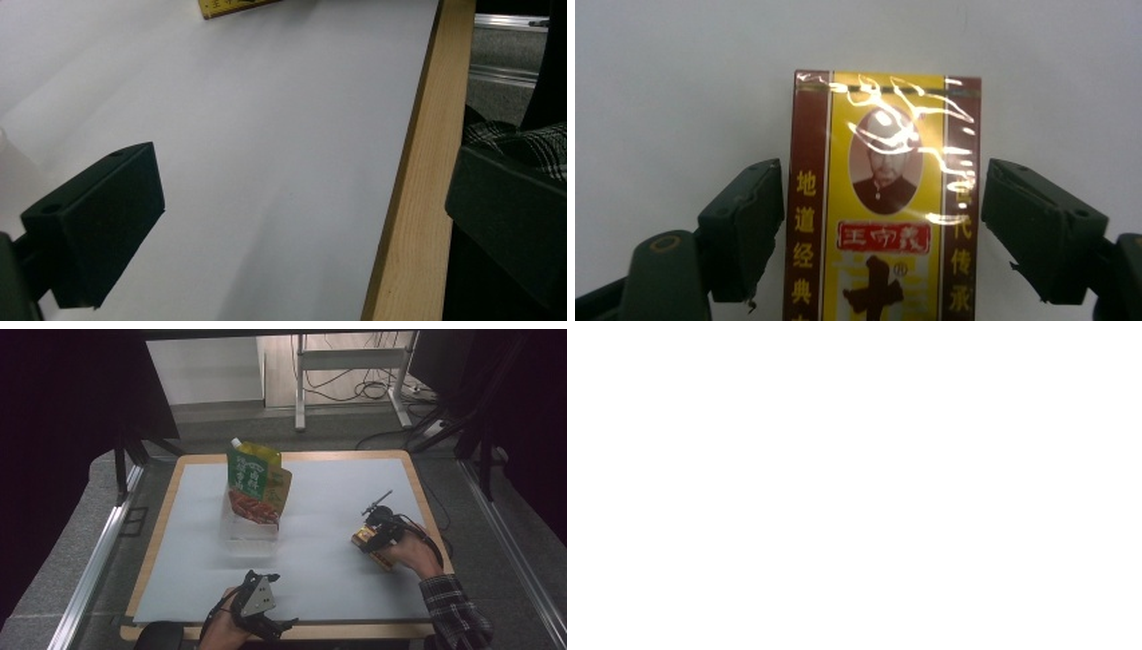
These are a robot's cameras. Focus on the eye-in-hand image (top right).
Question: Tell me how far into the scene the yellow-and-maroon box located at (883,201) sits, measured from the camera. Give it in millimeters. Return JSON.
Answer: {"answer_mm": 79}

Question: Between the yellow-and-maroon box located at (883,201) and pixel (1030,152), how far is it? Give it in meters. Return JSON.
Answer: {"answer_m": 0.070}

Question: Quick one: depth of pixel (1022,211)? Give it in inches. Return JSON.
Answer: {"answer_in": 2.9}

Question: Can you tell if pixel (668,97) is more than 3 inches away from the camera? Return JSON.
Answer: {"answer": true}

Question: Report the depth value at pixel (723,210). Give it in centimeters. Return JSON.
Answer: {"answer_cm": 6.4}

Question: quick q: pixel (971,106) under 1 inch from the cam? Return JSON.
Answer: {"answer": false}

